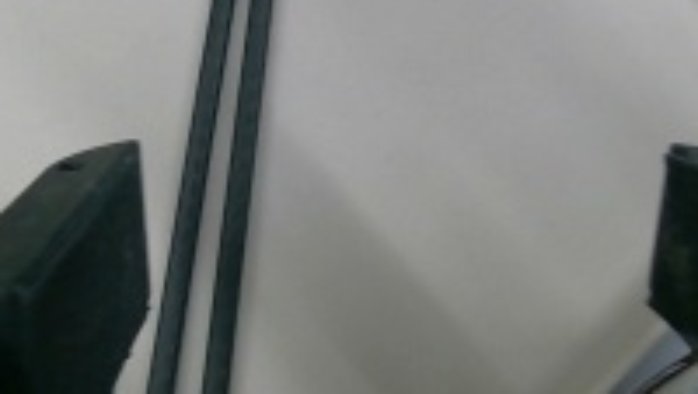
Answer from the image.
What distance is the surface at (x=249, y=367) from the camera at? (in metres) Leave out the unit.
0.156

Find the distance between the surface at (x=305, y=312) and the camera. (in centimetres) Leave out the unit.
15.7

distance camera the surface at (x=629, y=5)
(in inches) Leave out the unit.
6.5

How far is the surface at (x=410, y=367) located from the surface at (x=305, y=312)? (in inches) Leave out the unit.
1.0

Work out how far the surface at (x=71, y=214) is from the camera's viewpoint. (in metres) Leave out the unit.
0.075

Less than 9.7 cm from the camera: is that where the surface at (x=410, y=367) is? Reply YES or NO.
NO

